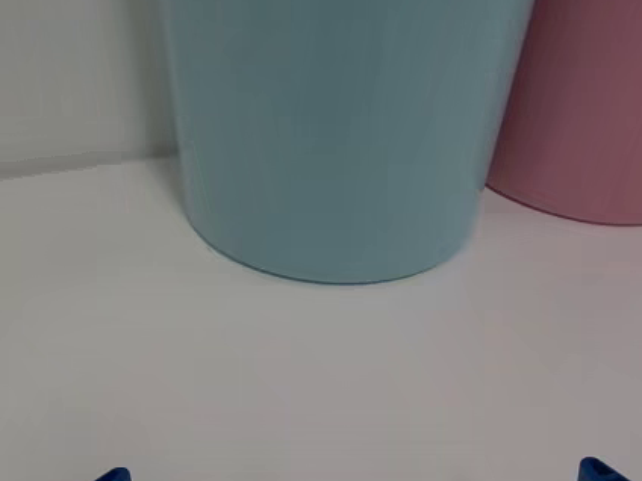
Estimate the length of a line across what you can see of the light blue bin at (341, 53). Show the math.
Physical size ~ 13.4 cm
Opposite edges: (170, 54), (517, 54)
Size in pixels = 517 - 170 = 347 px
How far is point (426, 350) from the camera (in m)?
0.235
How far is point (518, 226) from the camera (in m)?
0.319
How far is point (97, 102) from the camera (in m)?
0.309
